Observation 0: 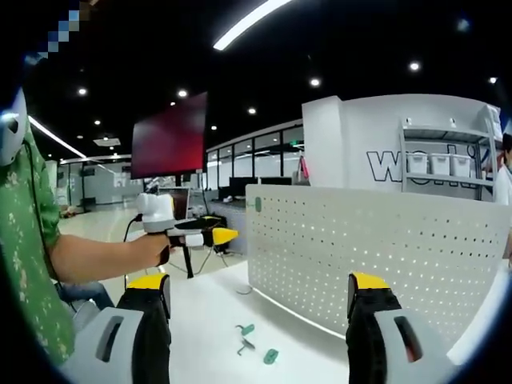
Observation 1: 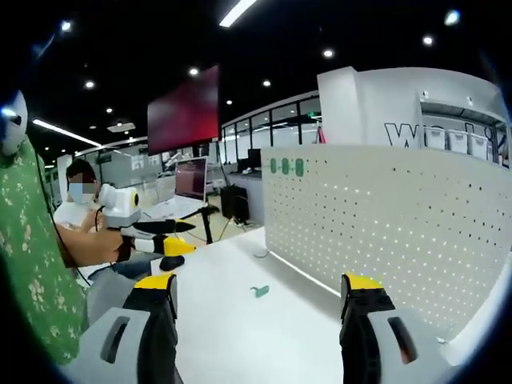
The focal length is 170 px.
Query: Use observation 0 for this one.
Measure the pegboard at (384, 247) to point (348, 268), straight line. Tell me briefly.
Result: Estimated: 0.3 ft.
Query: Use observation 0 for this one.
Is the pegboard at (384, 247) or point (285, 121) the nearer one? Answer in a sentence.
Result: The pegboard at (384, 247) is closer.
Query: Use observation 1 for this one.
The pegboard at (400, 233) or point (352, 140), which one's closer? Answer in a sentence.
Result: The pegboard at (400, 233) is closest.
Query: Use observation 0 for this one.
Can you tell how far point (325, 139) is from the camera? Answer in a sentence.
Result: It's roughly 8.0 ft from the lens.
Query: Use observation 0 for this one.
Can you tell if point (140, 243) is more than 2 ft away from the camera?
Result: nope
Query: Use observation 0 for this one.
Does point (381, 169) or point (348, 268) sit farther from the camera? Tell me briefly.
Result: Looks like point (381, 169).
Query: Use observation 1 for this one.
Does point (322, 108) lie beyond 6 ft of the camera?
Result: yep
